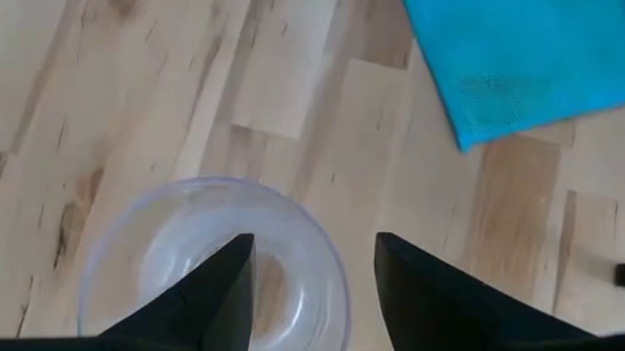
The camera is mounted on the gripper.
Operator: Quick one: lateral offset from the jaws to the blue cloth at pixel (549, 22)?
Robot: right 132 mm
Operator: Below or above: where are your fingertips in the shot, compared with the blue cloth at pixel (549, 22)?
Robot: below
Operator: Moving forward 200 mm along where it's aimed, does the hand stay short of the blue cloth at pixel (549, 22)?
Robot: no
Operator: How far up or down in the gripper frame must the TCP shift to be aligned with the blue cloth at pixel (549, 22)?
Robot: up 56 mm
